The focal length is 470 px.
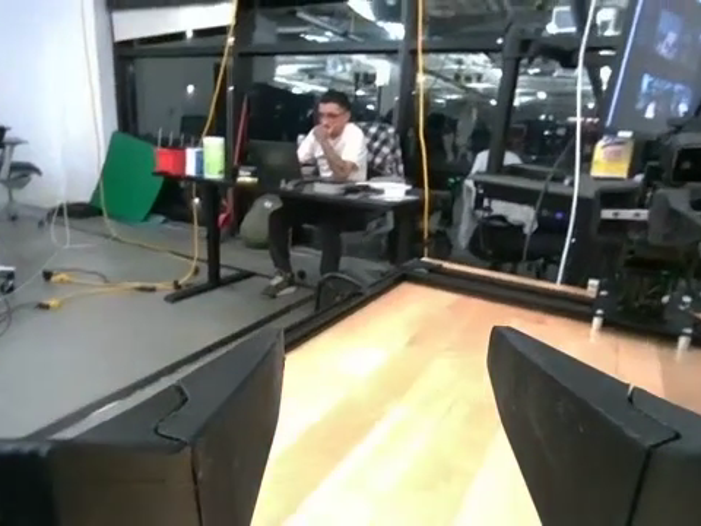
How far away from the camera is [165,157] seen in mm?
2651

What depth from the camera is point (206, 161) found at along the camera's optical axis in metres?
2.540

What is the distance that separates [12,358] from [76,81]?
3.032 meters

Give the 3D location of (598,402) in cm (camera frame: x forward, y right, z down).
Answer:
(7.1, 3.7, 2.1)

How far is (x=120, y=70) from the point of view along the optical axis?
432.2 centimetres

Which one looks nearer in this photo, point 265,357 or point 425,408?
point 265,357

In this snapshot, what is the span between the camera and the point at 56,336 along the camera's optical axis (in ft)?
7.355

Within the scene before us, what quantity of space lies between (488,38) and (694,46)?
2.181m

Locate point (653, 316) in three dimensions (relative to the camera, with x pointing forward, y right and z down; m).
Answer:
(0.663, 0.427, 0.075)

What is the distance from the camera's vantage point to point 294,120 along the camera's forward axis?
12.049ft

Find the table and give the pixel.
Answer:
(380, 199)

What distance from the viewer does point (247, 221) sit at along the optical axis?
12.301 feet

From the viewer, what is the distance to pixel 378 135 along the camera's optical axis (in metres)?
2.825

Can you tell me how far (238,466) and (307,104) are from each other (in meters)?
3.772

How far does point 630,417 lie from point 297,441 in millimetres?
356

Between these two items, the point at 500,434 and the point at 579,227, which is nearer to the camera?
the point at 500,434

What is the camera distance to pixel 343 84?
11.820 feet

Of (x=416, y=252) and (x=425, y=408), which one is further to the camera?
(x=416, y=252)
